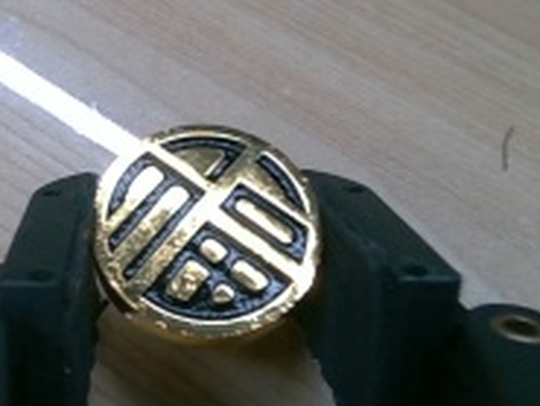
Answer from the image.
how far away is the round gold-and-black knob at 208,229 from the spot at pixel 302,211
Measure in cm.
=> Roughly 1.2 cm in a straight line.
